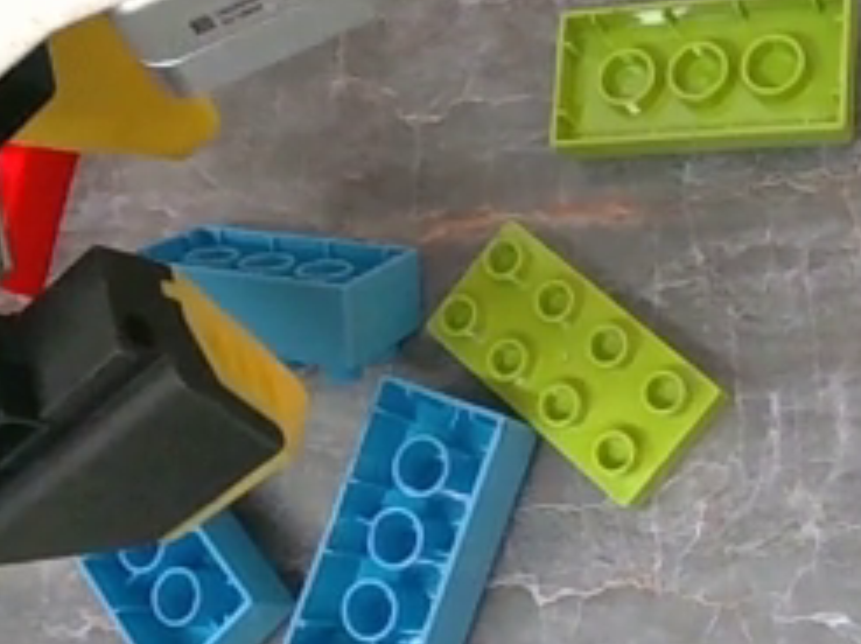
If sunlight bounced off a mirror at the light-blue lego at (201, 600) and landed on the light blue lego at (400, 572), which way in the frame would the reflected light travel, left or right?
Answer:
Right
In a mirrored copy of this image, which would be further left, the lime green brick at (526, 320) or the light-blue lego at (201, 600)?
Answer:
The lime green brick
